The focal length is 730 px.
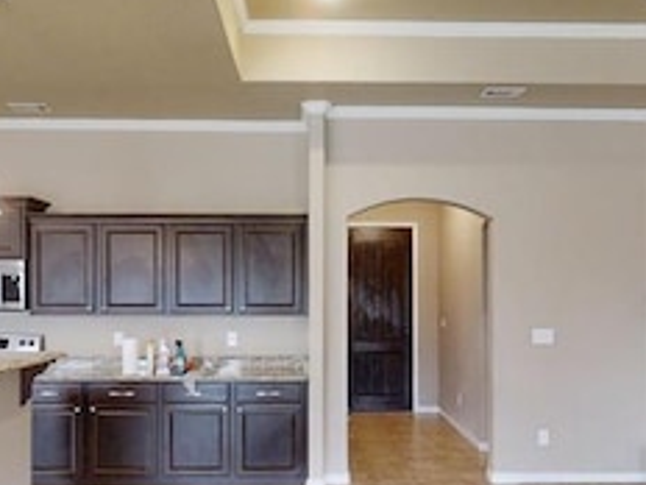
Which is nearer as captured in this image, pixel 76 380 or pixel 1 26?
pixel 1 26

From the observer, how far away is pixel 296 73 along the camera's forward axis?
16.2 ft

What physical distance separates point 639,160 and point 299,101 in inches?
105

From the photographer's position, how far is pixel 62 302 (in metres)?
5.65

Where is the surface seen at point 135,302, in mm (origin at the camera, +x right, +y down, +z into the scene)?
(-1465, 480, 5660)

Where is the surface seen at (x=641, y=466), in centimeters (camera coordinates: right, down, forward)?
(246, 174, 551)

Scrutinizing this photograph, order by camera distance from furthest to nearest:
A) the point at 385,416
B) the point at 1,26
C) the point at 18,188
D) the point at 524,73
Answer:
the point at 385,416, the point at 18,188, the point at 524,73, the point at 1,26

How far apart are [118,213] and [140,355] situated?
45.6 inches

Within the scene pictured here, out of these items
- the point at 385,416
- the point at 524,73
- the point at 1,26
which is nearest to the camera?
the point at 1,26

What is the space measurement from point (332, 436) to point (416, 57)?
2.83m

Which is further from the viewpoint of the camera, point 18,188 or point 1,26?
point 18,188

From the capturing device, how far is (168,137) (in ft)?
19.9

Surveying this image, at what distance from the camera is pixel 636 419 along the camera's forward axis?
5.54 metres

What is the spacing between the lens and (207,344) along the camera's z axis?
5.93 m

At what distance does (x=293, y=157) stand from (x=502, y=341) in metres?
2.24

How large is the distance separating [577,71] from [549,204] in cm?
110

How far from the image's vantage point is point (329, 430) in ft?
18.1

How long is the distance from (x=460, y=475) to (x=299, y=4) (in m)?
3.75

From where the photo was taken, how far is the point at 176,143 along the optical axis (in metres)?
6.05

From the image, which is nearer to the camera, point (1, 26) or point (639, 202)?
point (1, 26)

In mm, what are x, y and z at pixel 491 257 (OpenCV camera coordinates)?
(1313, 134, 5681)

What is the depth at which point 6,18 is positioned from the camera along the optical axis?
12.8 ft

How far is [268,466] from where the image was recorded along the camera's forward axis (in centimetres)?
535
